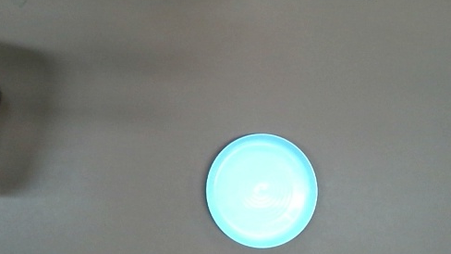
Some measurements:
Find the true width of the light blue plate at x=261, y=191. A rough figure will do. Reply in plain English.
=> The light blue plate at x=261, y=191 measures 19 centimetres across.
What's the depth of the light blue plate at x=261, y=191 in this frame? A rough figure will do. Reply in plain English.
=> The distance between the camera and the light blue plate at x=261, y=191 comes out to 60 centimetres.
